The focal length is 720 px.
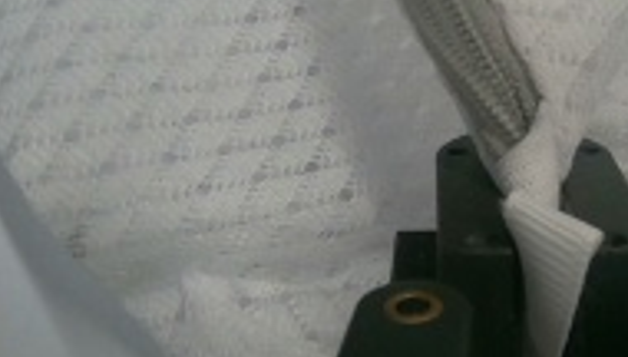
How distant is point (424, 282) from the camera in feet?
0.24

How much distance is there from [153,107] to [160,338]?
4.1 cm

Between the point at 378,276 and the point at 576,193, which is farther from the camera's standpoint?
the point at 378,276

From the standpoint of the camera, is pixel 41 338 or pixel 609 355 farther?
pixel 41 338

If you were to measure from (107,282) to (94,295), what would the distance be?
0.54 inches

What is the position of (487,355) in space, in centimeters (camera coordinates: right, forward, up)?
(1.9, 7.6, -1.9)

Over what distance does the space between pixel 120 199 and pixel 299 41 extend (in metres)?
0.05

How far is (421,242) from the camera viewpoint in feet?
0.29

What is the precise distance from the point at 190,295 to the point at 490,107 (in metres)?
0.06

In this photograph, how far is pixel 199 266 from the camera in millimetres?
123

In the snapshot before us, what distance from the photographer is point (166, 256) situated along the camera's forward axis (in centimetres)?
12.3

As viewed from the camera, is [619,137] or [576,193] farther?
[619,137]

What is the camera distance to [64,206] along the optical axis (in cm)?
12.8

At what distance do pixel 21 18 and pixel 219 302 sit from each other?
7.1 centimetres

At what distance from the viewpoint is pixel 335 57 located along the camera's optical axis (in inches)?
5.65

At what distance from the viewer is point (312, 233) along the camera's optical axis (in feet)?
0.41

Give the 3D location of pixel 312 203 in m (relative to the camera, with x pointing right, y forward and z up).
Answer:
(0.000, 0.127, -0.004)

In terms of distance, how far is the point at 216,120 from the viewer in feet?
0.45

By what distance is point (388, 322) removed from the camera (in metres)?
0.07

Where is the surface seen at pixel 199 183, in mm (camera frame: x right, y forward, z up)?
(-19, 128, -1)

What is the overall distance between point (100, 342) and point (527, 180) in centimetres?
9.3
